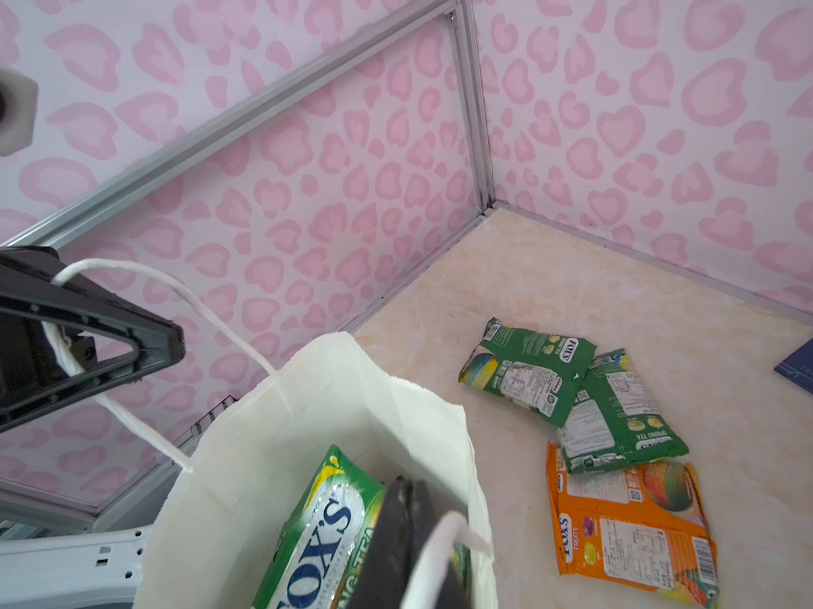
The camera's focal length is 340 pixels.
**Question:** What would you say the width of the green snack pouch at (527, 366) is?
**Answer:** Approximately 0.156 meters

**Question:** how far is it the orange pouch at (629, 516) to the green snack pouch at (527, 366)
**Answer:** Approximately 0.194 meters

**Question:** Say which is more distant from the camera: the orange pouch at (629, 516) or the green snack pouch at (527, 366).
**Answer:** The green snack pouch

